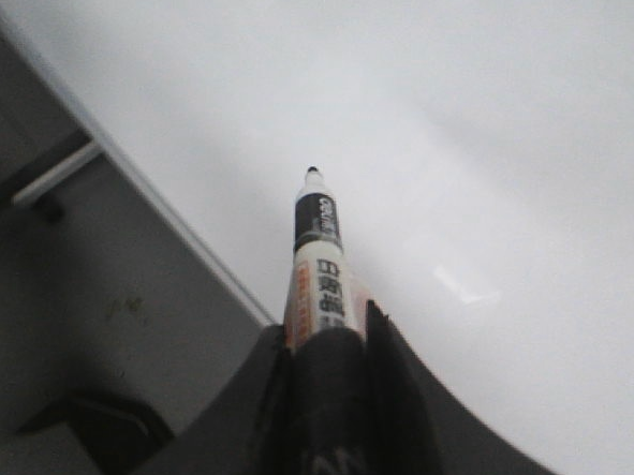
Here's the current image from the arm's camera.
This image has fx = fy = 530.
**Question:** Compare the depth of the point at [232, 97] and the point at [156, 391]. Which is farther? Reply in plain English.
**Answer:** From the camera's viewpoint, the farther of the point at [232, 97] and the point at [156, 391] is the point at [156, 391].

**Question:** Tell me how far into the scene the point at [188, 10] sits, measured from the camera. Use m. Reply in plain English.
**Answer:** The z-distance from the camera to the point at [188, 10] is 0.393 meters.

**Question:** What distance is the point at [540, 440] from the camera at (m)? Reply in plain English.
**Answer:** The camera sees the point at [540, 440] at a depth of 0.335 meters.

**Question:** Camera-to-point at [38, 255] range (m)? Reply in plain English.
**Answer:** The camera is separated from the point at [38, 255] by 1.193 meters.

**Question:** How far from the camera would you say the point at [528, 191] is (m)? Reply in plain English.
**Answer:** The photo places the point at [528, 191] at a depth of 0.283 meters.

**Question:** camera to the point at [89, 385] distance pls
Use m. Reply in plain English.
**Answer:** The z-distance from the camera to the point at [89, 385] is 1.090 meters.

